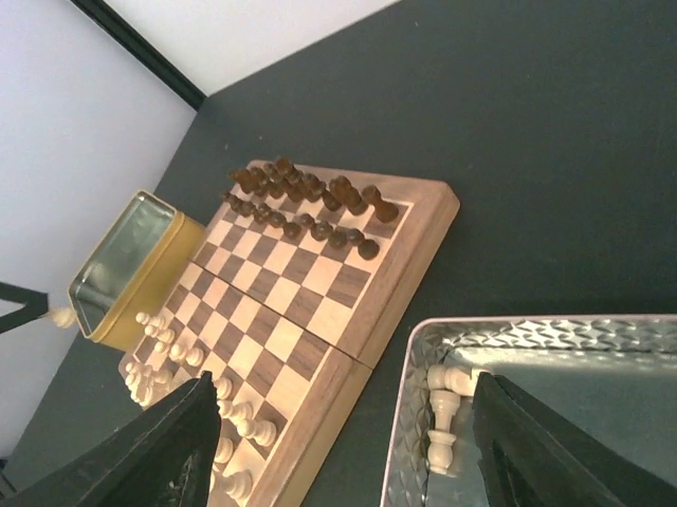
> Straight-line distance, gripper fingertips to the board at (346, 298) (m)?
approx. 0.207 metres
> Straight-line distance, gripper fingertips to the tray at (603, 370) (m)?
approx. 0.174 metres
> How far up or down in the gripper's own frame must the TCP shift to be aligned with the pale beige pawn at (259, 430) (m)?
0.154 metres down
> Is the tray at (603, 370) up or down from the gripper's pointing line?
down
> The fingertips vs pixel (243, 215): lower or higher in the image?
lower
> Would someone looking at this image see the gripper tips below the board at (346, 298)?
yes
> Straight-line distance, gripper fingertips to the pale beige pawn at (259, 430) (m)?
approx. 0.205 metres
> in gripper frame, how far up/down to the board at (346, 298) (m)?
0.089 metres down
